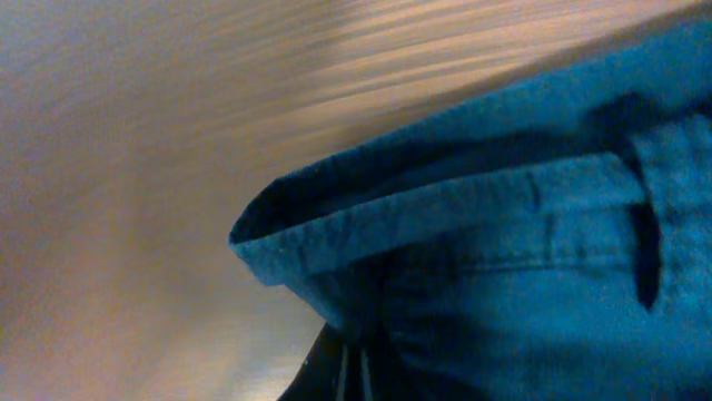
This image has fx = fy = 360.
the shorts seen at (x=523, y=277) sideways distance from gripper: 44 mm right
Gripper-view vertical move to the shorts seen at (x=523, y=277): Up
